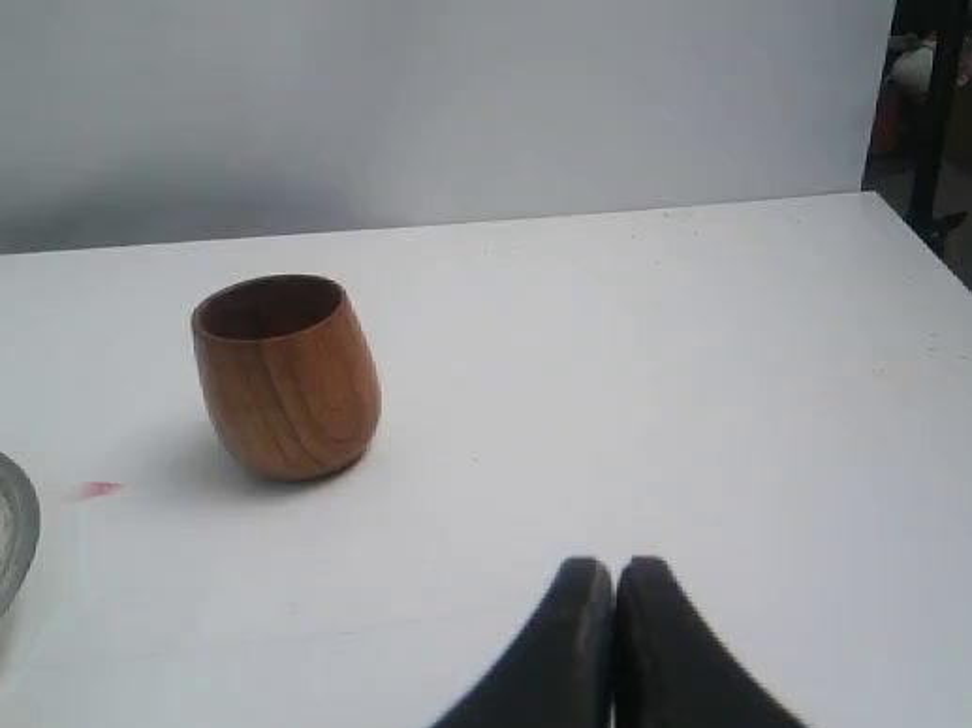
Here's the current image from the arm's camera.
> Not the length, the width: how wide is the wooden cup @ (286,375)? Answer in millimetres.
72 millimetres
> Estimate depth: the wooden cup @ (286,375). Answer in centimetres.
39.1 centimetres
